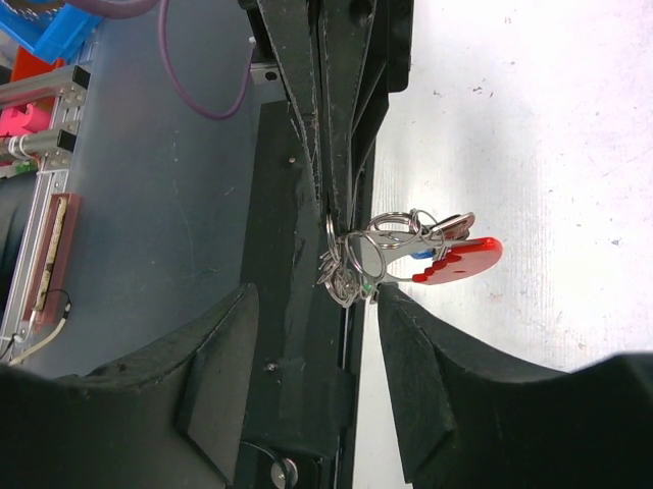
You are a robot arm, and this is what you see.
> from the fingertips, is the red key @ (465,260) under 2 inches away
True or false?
false
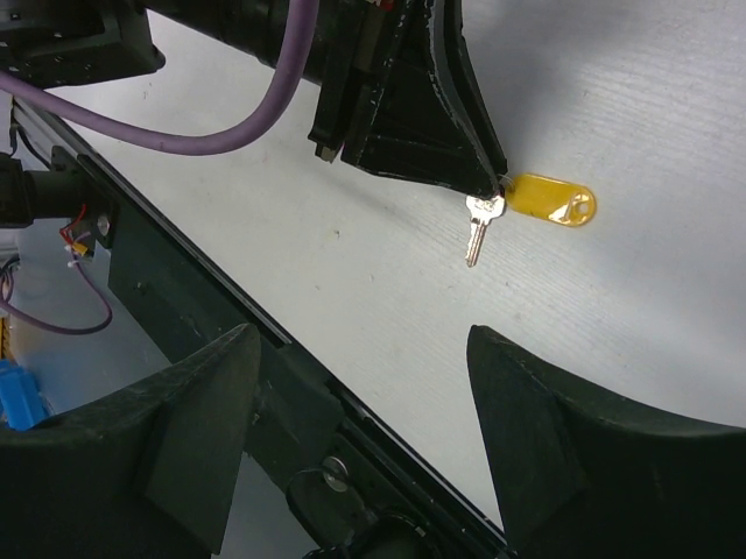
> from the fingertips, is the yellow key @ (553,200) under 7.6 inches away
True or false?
true
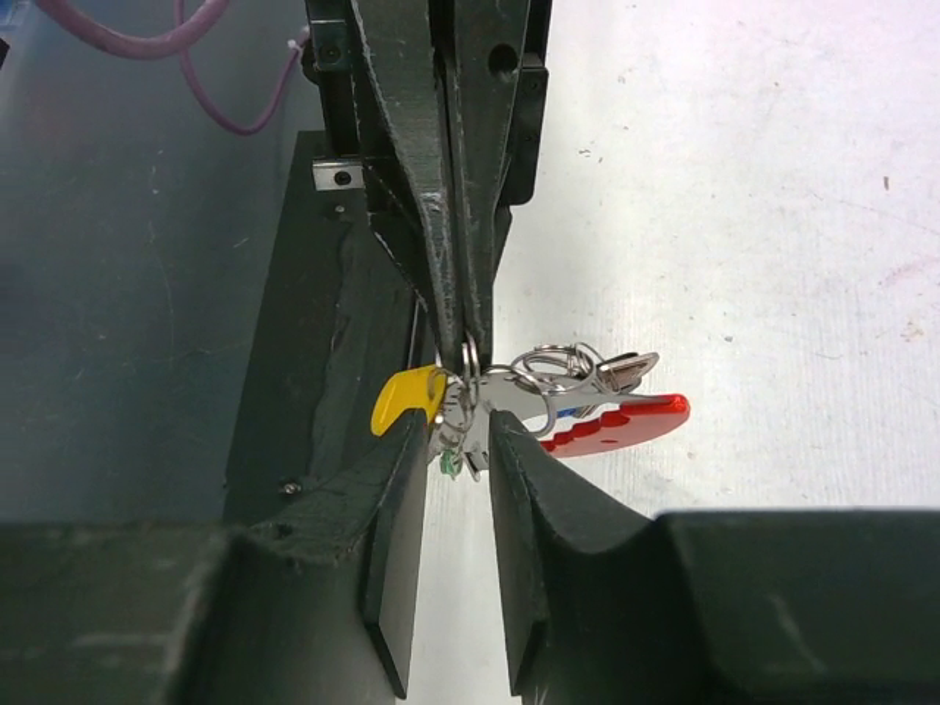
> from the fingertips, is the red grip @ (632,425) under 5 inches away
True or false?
true
